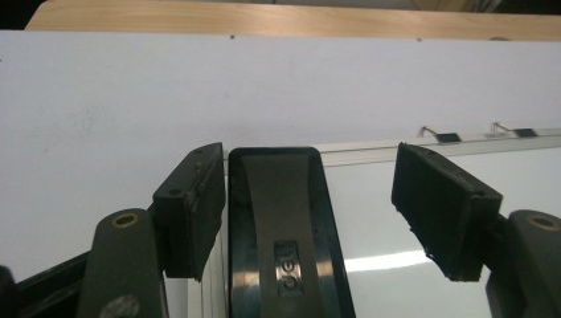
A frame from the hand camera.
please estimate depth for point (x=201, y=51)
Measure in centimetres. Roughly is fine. It's about 26 cm away.
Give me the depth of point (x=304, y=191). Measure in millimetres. I'd estimate 142 mm.
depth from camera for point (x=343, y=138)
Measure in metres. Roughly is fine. The depth is 0.22 m.
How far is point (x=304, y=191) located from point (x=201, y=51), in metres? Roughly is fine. Best guess: 0.18 m.
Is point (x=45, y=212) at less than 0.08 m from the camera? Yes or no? No.
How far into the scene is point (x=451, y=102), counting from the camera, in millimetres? Estimated at 254 mm.
